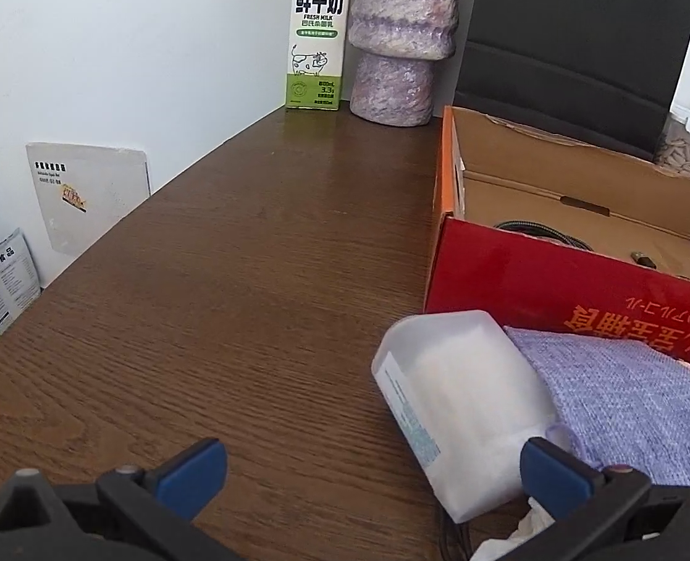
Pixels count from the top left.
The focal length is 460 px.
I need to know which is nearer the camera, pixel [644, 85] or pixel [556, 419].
The closer one is pixel [556, 419].

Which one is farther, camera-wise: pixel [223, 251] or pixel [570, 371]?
Pixel [223, 251] is further away.

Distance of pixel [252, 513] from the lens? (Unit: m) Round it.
Depth: 0.18 meters.

